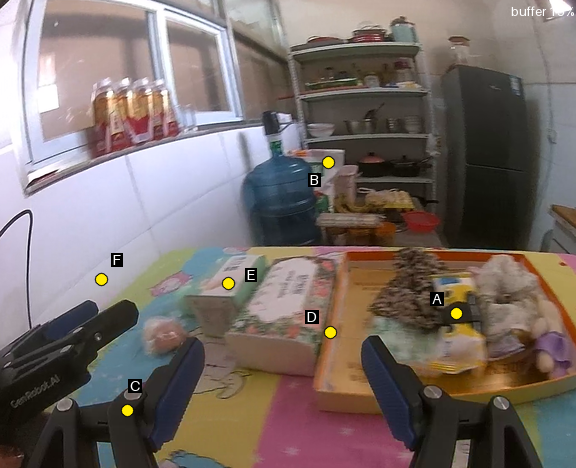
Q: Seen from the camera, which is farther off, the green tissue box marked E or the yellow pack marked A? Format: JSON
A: {"estimate": "green tissue box"}
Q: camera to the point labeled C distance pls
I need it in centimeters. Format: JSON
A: {"estimate_cm": 5.3}
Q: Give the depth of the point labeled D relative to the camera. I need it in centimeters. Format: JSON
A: {"estimate_cm": 23.2}
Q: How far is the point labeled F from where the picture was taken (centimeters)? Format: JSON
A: {"estimate_cm": 41.8}
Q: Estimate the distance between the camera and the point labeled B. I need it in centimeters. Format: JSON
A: {"estimate_cm": 134.1}
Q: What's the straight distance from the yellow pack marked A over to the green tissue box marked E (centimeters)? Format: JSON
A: {"estimate_cm": 23.3}
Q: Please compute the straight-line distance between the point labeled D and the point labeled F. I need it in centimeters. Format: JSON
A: {"estimate_cm": 45.6}
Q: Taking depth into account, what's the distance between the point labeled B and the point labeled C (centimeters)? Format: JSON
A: {"estimate_cm": 138.5}
